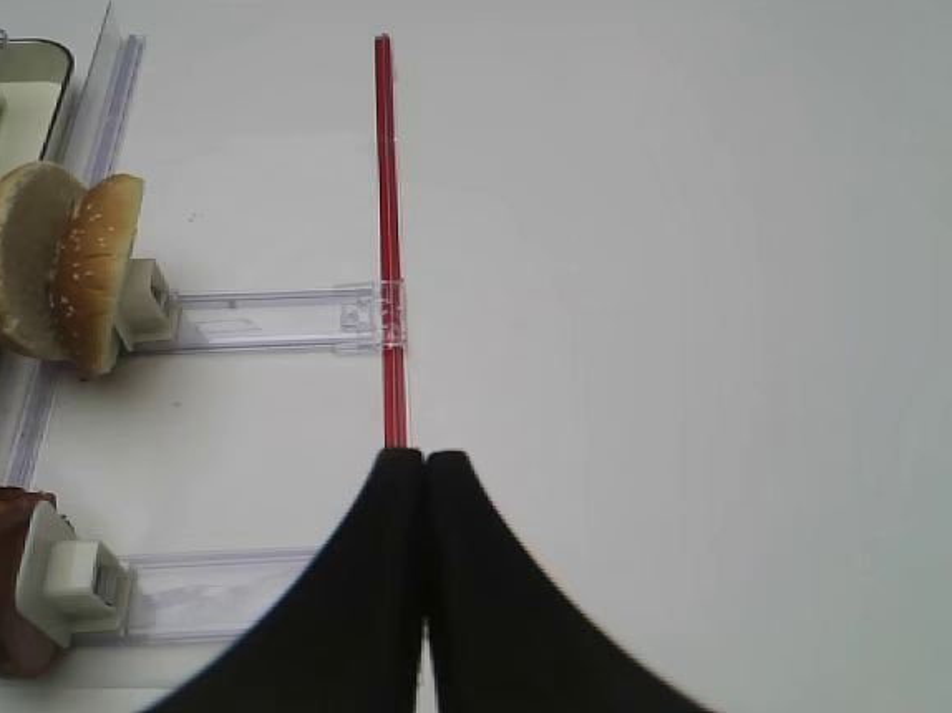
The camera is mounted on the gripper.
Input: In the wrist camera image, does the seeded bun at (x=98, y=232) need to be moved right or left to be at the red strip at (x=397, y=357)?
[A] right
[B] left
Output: [A] right
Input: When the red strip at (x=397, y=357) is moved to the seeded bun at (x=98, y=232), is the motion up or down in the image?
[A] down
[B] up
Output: [B] up
